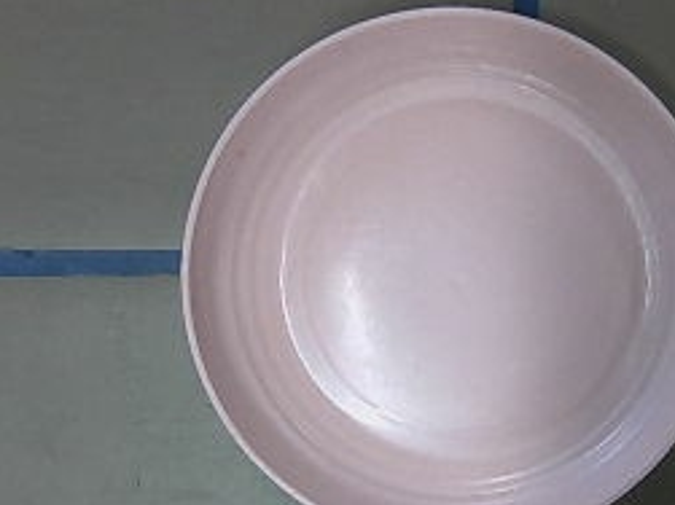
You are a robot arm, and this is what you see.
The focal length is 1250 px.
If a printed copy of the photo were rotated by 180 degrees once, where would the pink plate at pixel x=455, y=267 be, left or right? left
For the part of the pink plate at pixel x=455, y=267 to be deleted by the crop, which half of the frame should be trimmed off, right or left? right
